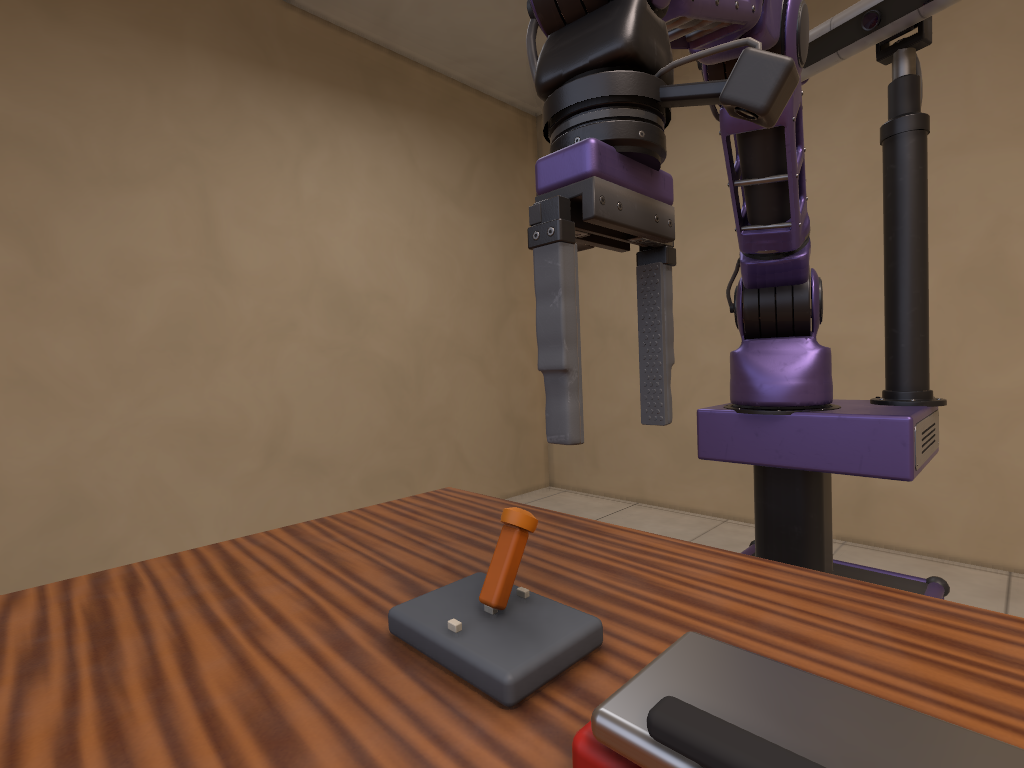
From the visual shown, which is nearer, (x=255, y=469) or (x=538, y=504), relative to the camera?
(x=255, y=469)

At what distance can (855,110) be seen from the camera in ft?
8.194

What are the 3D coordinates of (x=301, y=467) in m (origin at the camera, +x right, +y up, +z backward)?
(-1.092, -0.433, -2.675)

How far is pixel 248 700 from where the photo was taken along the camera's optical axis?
33.2 cm

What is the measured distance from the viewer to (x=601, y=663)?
1.174 feet

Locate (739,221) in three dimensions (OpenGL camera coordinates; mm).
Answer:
(297, 212, -674)

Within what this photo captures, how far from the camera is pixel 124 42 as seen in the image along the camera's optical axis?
215.6cm

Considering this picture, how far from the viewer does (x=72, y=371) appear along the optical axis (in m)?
2.038

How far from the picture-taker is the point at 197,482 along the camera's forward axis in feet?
7.683

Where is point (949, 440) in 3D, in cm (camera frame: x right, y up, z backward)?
(196.4, -25.4, -231.3)

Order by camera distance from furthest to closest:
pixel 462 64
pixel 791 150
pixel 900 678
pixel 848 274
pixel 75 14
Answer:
pixel 462 64 → pixel 848 274 → pixel 75 14 → pixel 791 150 → pixel 900 678

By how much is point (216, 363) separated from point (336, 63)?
5.757 feet

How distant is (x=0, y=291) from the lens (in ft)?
6.220

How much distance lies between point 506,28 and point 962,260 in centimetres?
255.6

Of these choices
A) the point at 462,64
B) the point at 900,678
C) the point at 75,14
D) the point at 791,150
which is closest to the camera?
the point at 900,678

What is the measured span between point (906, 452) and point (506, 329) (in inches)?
125.08

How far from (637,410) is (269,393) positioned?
2.231 meters

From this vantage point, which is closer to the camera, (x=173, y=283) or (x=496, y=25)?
(x=173, y=283)

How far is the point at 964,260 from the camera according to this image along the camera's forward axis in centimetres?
224.6

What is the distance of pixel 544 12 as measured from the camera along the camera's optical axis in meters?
0.280

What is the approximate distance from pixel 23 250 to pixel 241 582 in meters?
2.225

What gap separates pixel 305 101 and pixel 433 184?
0.844m

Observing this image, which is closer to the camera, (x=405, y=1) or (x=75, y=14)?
(x=75, y=14)
